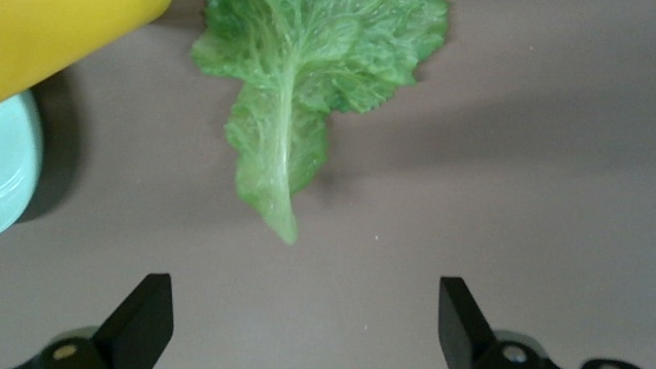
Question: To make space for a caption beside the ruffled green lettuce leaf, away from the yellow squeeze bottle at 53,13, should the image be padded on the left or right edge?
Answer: right

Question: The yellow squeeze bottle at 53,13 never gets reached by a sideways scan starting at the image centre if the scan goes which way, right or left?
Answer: right

